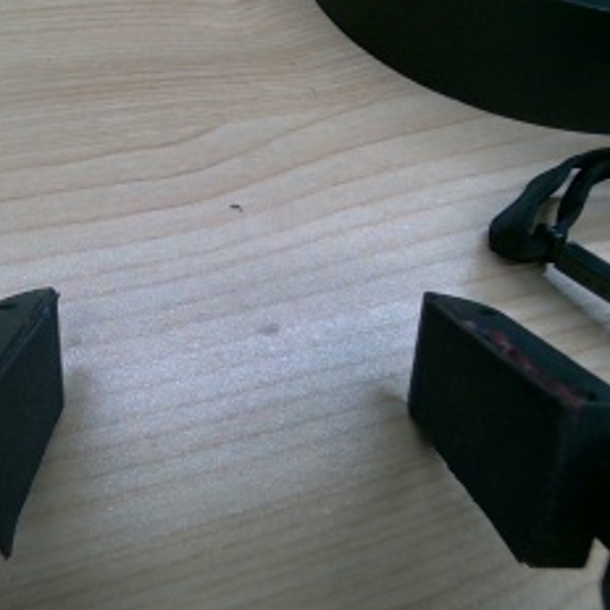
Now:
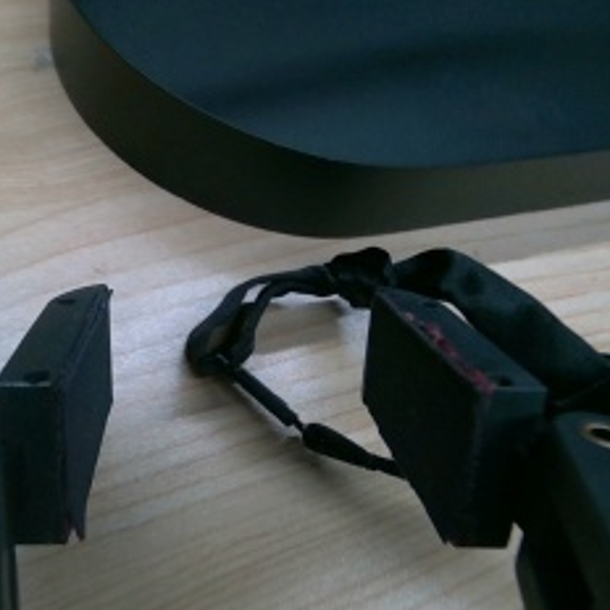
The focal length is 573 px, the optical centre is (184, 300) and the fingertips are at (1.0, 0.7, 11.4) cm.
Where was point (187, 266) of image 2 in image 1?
[476, 162]
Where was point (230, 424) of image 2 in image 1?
[546, 312]
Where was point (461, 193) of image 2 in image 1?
out of view
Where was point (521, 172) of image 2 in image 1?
out of view
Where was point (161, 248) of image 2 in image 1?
[444, 145]
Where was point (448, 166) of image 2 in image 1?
out of view
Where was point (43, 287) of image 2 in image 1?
[331, 180]
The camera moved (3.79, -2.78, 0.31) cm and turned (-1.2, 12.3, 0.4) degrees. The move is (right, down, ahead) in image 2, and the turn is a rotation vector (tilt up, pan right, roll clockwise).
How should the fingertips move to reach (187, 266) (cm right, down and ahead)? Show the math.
Match in image 1: (476, 162)
Lens distortion: small
Without the rotation = (476, 162) rotated by (1.2, -12.3, -0.4) degrees = (334, 159)
Disparity in x = 334 − 187 = 147 px
Pixels from centre = 334 − 184 = 150 px
Depth = (focal length × move right − pixels from centre × move ahead) / disparity = (573 × 3.79 − 150 × 0.31) / 147 = (2171.67 − 46.5) / 147 = 2125.17 / 147 = 14.5 cm
Right of the camera = (x − centre x) × depth / focal length = (187 − 184) × 14.5 / 573 = 0.1 cm
Down from the camera = (y − centre y) × depth / focal length = (266 − 300) × 14.5 / 573 = -0.9 cm
Offset = (right, down, depth) − fingertips = (0.1, -0.9, 14.5) − (1.0, 0.7, 11.4) = (-0.9, -1.6, 3.1) cm
If I closed now, would that point be between the fingertips? no
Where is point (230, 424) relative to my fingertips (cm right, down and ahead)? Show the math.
Match in image 1: (546, 312)
Lens distortion: small
Without the rotation = (546, 312) rotated by (1.2, -12.3, -0.4) degrees = (392, 297)
Disparity in x = 392 − 230 = 162 px
Pixels from centre = 392 − 184 = 208 px
Depth = (focal length × move right − pixels from centre × move ahead) / disparity = (573 × 3.79 − 208 × 0.31) / 162 = (2171.67 − 64.48) / 162 = 2107.19 / 162 = 13.0 cm
Right of the camera = (x − centre x) × depth / focal length = (230 − 184) × 13.0 / 573 = 1.0 cm
Down from the camera = (y − centre y) × depth / focal length = (424 − 300) × 13.0 / 573 = 2.8 cm
Offset = (right, down, depth) − fingertips = (1.0, 2.8, 13.0) − (1.0, 0.7, 11.4) = (0.0, 2.1, 1.6) cm
If I closed now, would that point be between the fingertips? no
